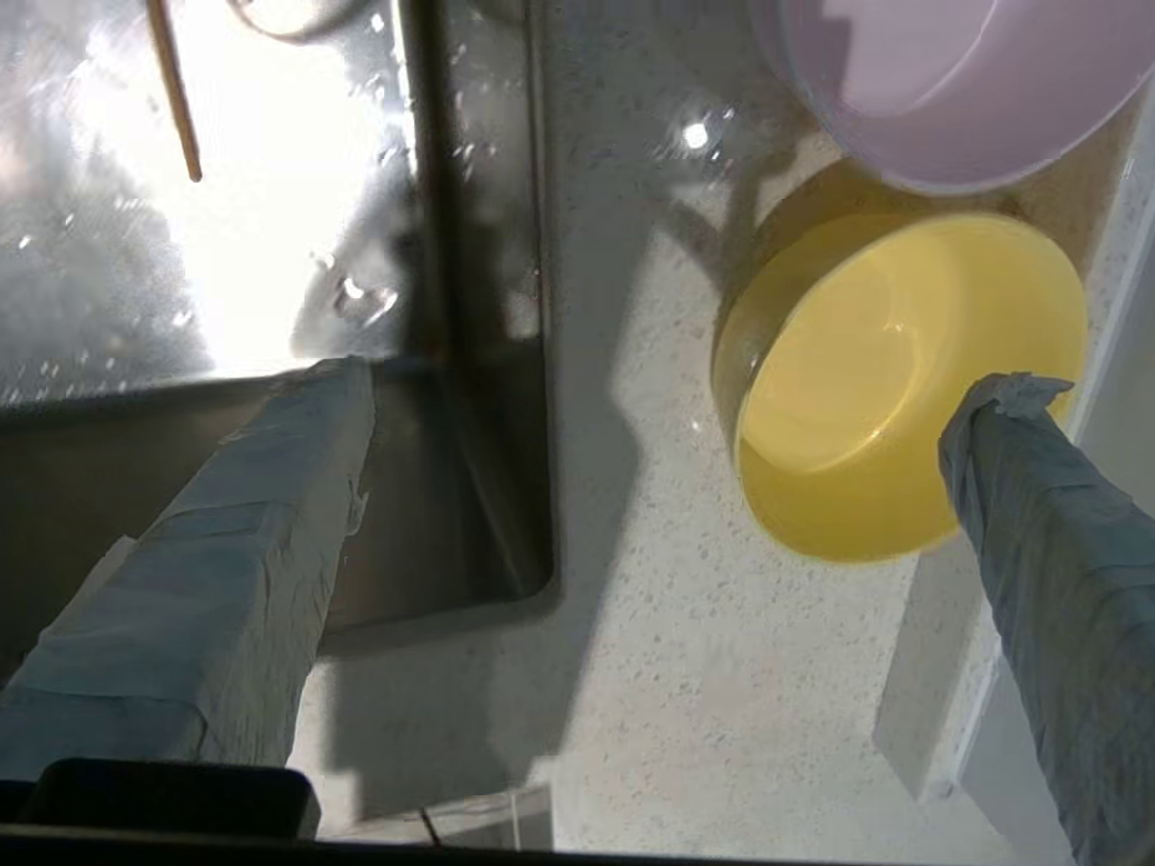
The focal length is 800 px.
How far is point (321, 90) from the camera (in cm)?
38.8
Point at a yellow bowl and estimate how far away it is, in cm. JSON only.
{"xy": [862, 337], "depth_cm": 27.6}
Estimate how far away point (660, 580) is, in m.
0.320
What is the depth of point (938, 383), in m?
0.283
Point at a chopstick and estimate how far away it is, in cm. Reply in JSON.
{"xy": [170, 76], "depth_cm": 37.2}
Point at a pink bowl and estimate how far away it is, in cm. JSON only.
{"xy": [956, 88], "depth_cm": 23.1}
